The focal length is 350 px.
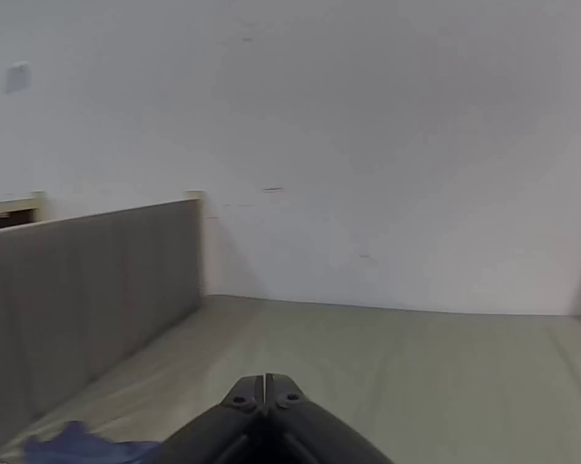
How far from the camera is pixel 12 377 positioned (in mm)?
433

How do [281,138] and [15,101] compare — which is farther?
[15,101]

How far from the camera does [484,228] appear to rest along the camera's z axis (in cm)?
107.6

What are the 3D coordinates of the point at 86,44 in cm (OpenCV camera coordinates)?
(-90.0, -85.6, 125.5)

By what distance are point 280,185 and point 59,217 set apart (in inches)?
41.96

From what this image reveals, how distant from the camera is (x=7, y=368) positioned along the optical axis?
0.428 m

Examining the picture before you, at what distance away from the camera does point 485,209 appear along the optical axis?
1.065 metres

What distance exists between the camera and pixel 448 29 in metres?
0.990

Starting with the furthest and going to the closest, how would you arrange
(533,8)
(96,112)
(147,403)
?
(96,112) → (533,8) → (147,403)

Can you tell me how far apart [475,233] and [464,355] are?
1.472 ft

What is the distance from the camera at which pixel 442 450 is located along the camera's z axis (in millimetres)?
487

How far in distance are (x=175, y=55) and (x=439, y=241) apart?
3.856 feet

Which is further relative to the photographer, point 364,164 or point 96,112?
point 96,112

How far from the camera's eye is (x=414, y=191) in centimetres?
110.7

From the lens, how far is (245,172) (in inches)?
47.64

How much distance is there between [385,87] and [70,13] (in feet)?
4.885

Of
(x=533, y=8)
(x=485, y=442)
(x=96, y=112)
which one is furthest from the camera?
(x=96, y=112)

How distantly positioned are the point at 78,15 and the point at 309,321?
5.522ft

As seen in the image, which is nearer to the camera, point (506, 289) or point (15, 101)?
point (506, 289)

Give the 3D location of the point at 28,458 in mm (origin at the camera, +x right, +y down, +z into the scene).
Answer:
(-412, 367, 376)

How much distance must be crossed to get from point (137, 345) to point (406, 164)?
0.967 meters

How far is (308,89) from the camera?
112.3 cm

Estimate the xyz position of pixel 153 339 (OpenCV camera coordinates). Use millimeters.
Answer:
(-369, 295, 874)
